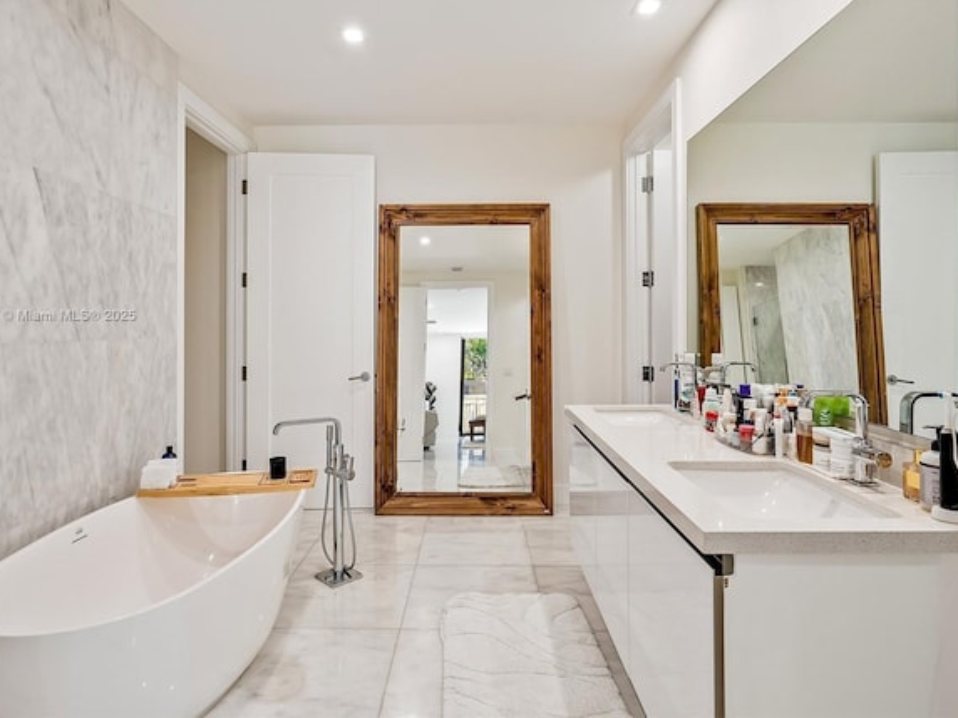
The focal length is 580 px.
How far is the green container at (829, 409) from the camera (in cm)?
165.5
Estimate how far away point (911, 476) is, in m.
1.26
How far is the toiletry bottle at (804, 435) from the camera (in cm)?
166.1
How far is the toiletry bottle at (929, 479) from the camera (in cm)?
116.5
